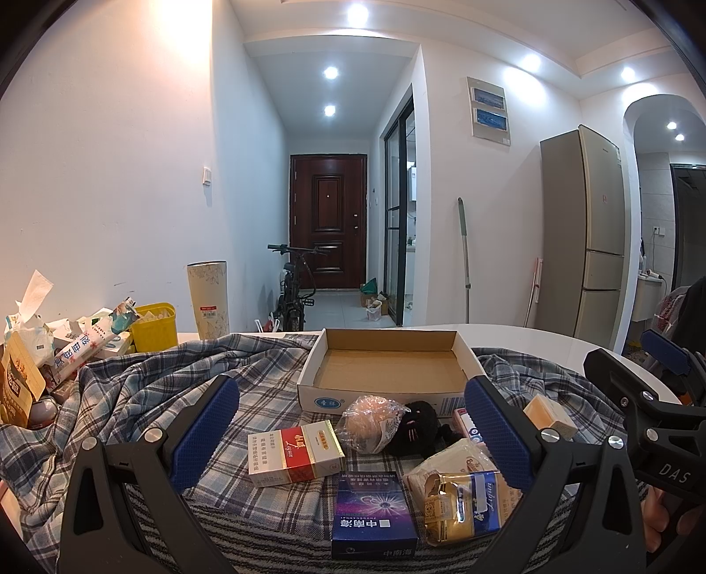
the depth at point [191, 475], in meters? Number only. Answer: 0.060
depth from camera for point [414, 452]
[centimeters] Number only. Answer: 23.4
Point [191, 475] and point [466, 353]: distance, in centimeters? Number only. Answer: 40.6
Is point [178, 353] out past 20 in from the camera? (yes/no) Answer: no
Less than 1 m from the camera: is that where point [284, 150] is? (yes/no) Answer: no
